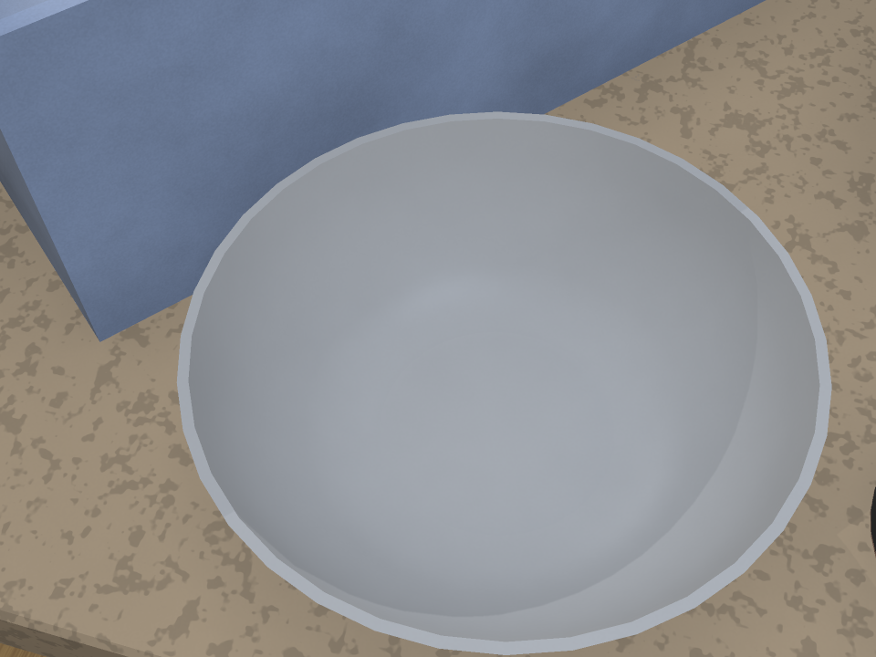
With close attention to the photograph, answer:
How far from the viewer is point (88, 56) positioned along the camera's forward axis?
0.923ft

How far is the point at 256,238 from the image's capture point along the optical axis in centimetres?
32.3

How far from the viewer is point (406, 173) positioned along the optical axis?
347 mm

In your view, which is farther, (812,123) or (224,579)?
(812,123)

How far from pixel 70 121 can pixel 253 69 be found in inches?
2.13

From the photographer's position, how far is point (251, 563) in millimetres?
313

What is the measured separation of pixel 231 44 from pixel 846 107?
0.236 meters

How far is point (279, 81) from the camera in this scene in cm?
32.6

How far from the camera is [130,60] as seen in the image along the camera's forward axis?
0.290 metres

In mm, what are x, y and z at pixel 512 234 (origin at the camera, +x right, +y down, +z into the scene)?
(24, -30, 357)

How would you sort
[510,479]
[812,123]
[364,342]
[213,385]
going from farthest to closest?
1. [812,123]
2. [364,342]
3. [510,479]
4. [213,385]

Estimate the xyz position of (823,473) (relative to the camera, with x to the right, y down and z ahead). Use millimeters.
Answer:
(113, 43, 326)

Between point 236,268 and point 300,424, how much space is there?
0.049 m

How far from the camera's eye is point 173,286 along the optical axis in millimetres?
361

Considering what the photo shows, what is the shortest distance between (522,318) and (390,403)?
0.170ft

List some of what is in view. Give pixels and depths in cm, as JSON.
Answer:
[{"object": "bowl", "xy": [504, 383], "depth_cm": 34.1}]

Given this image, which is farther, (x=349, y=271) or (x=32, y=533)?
(x=349, y=271)

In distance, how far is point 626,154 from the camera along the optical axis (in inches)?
13.28
